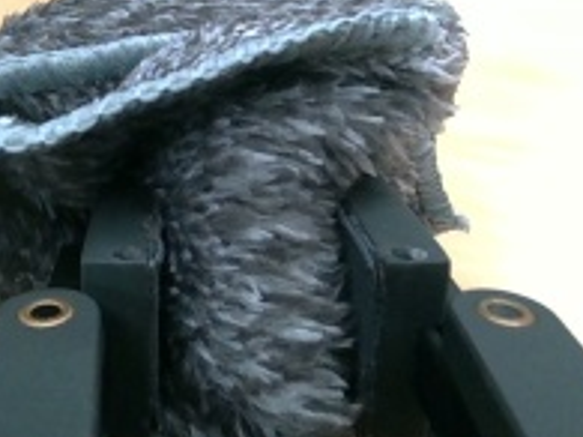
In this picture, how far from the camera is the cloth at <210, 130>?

8.2 cm

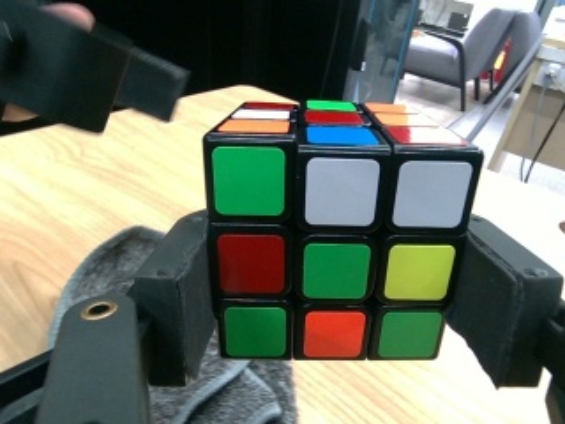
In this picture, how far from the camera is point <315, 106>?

11.0 cm

